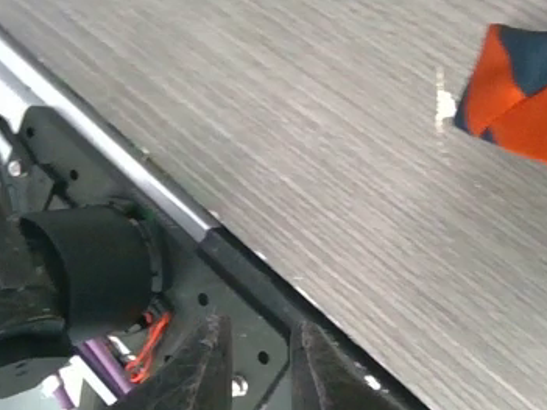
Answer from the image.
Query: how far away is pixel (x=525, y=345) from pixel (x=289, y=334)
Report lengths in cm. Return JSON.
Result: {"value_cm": 9.9}
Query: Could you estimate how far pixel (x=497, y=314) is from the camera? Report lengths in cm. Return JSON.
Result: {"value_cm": 24.7}
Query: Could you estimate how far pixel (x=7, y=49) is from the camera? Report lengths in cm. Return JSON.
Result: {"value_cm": 38.5}
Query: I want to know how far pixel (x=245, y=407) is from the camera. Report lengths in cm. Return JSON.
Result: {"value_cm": 30.3}
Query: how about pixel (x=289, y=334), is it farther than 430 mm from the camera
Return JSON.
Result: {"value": false}
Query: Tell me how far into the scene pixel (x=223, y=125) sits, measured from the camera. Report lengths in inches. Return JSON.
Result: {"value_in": 12.2}
